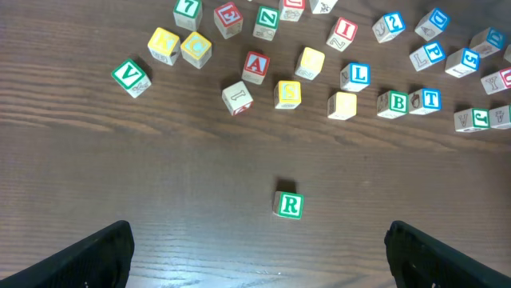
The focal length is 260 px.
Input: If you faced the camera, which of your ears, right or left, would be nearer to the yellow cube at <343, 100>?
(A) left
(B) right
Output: (A)
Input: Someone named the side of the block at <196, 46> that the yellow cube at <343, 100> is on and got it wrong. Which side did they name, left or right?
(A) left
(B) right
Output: (A)
